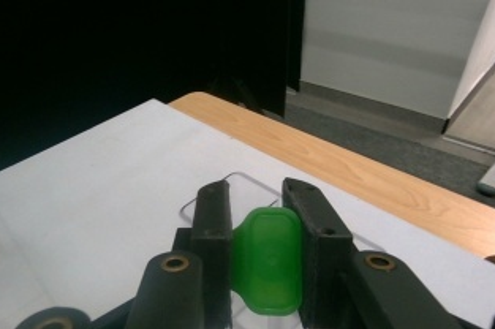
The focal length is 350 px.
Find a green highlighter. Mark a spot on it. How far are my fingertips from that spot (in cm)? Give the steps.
Where the fingertips would meet: pixel (252, 209), depth: about 11.2 cm
Green highlighter: pixel (266, 280), depth: about 8.3 cm
Forward = object depth - fingertip depth = 8.3 - 11.2 = -2.9 cm
Right of the fingertips: about 0.1 cm
Down from the fingertips: about 1.5 cm
Total distance = sqrt(forward^2 + right^2 + down^2) = sqrt((-2.9)^2 + 0.1^2 + 1.5^2) = 3.3 cm
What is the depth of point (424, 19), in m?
1.457
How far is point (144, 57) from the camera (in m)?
1.074
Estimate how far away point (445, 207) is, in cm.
38.7
